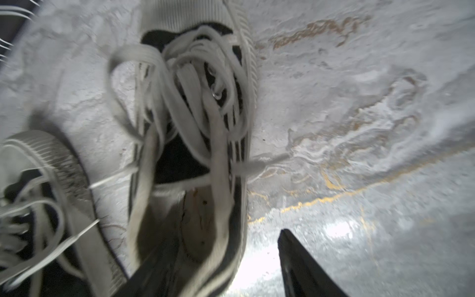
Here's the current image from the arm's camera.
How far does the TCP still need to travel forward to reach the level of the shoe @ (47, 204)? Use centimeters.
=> 6.2 cm.
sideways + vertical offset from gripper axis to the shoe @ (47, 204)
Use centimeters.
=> Left 18.7 cm / down 3.8 cm.
